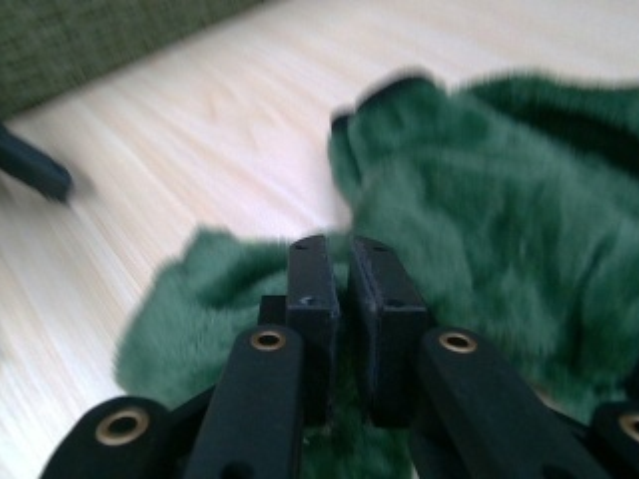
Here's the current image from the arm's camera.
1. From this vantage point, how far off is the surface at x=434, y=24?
30.1 cm
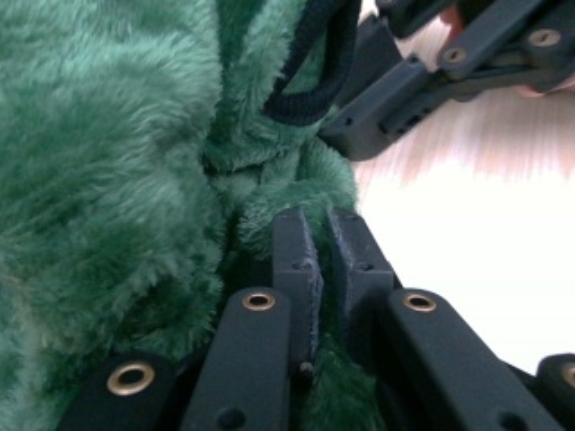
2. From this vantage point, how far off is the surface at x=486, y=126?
17.9 cm
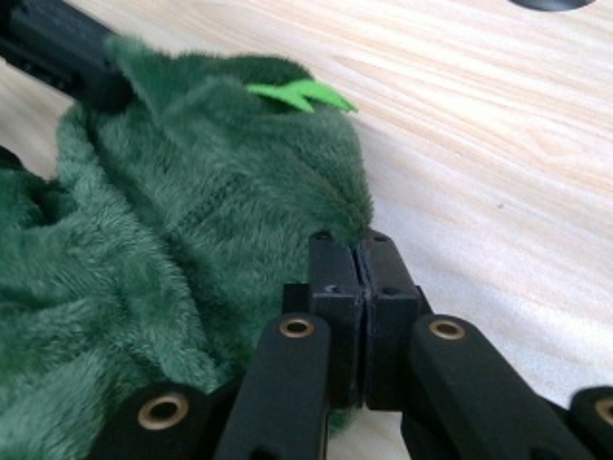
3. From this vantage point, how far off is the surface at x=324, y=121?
10.9 cm
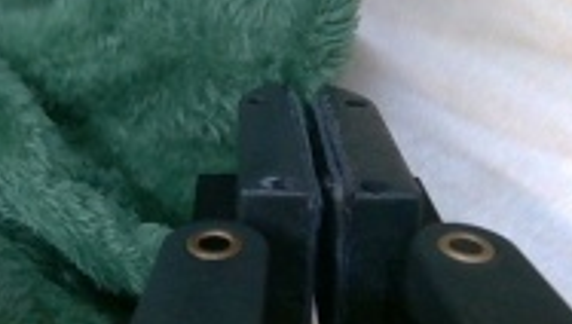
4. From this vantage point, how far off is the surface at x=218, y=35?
10.1 cm
